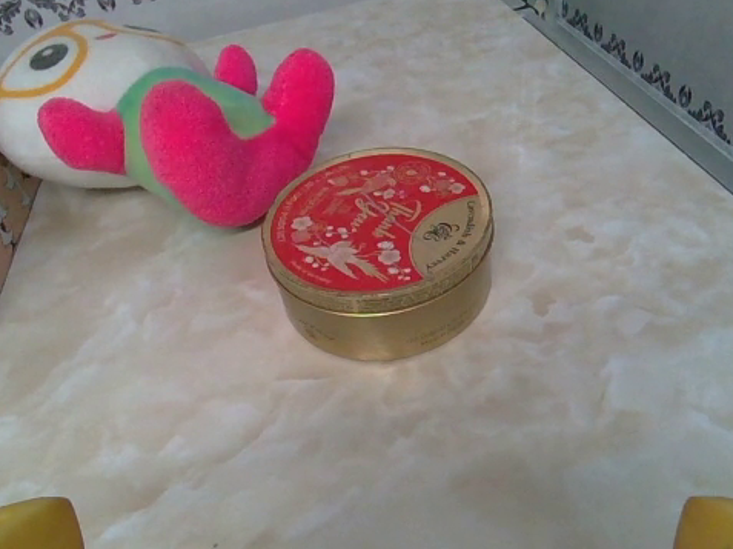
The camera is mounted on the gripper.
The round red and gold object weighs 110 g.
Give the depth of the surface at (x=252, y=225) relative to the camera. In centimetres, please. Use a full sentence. By my estimate, the surface at (x=252, y=225) is 32.8 centimeters from the camera.
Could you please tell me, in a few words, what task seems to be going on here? Reaching towards a round tin
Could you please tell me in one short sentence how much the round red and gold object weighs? The round red and gold object weighs 110 g.
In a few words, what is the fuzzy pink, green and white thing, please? A plush toy
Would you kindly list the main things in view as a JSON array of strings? ["round red and gold tin", "plush toy", "marbled surface", "yellow gripper fingertips"]
